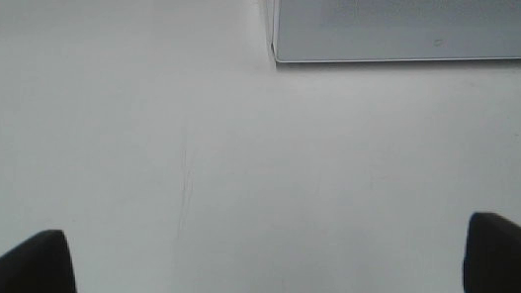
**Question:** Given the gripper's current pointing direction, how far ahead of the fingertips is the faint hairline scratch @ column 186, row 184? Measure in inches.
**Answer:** Roughly 11.4 inches

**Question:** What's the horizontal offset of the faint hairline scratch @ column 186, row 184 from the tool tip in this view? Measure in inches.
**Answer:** Left by 2.8 inches

